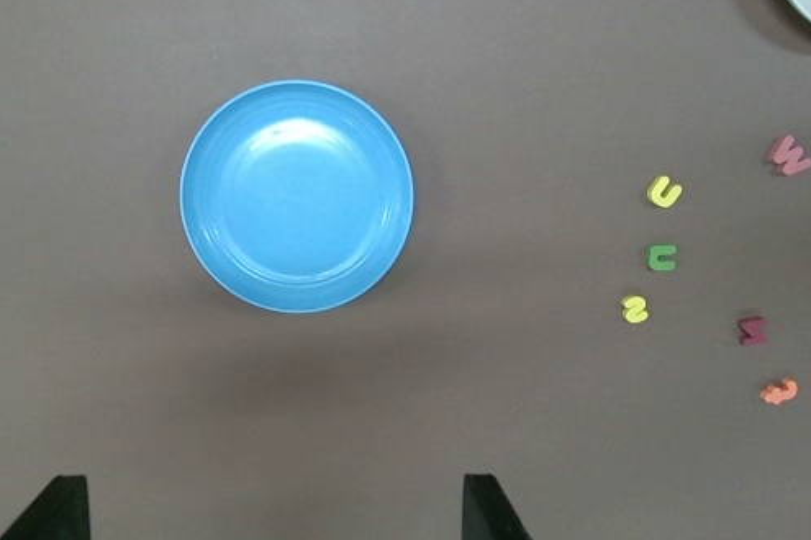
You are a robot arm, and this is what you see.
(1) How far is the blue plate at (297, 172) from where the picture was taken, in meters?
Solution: 0.553 m
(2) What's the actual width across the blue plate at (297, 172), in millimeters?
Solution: 196 mm
